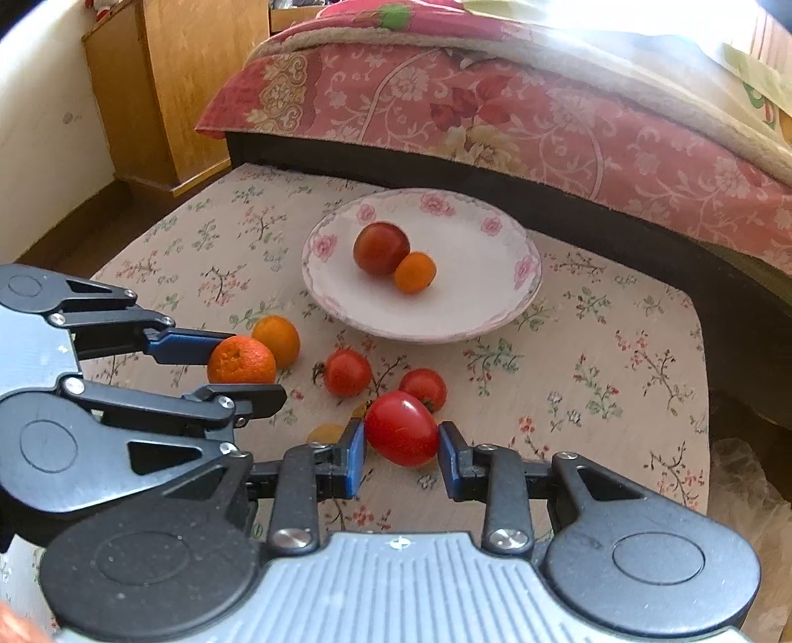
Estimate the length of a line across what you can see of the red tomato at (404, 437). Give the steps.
Physical size ≈ 3.1 cm
Edge pixels: (381, 396), (421, 466)
Apparent size = sqrt((421 - 381)^2 + (466 - 396)^2) = 81 px
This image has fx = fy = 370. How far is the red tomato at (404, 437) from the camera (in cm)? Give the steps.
Distance = focal length * physical size / apparent size = 370 * 3.1 / 81 = 14.2 cm
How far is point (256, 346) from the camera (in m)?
0.169
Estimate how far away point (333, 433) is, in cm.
19.0
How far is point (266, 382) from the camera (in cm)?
16.8
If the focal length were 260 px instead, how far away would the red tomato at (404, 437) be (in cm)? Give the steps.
Distance = focal length * physical size / apparent size = 260 * 3.1 / 81 = 10.0 cm
